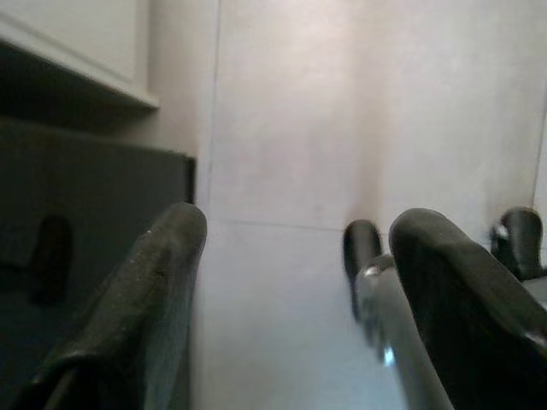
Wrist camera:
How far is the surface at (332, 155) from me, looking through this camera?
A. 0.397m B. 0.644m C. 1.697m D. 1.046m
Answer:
B
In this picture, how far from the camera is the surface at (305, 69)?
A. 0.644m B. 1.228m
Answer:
A
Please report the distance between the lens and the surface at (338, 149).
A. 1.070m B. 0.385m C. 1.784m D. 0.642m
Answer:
D
